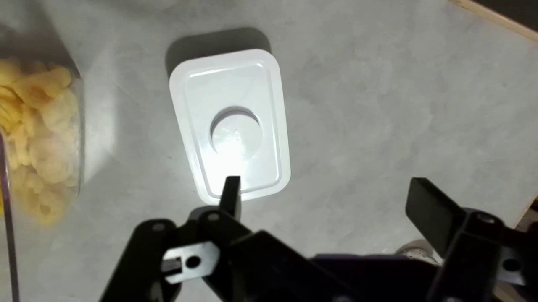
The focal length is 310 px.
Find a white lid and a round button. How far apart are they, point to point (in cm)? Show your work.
White lid: at (225, 85), depth ≈ 28.5 cm
Round button: at (236, 130), depth ≈ 29.6 cm
Offset in the image plane ≈ 4.2 cm
Depth offset = 29.6 - 28.5 = 1.1 cm
Total distance = √(offset in the image plane² + depth offset²) = √(4.2² + 1.1²) = 4.3 cm
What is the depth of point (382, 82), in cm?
35.3
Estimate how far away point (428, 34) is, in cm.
34.2
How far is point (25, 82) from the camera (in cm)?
23.9
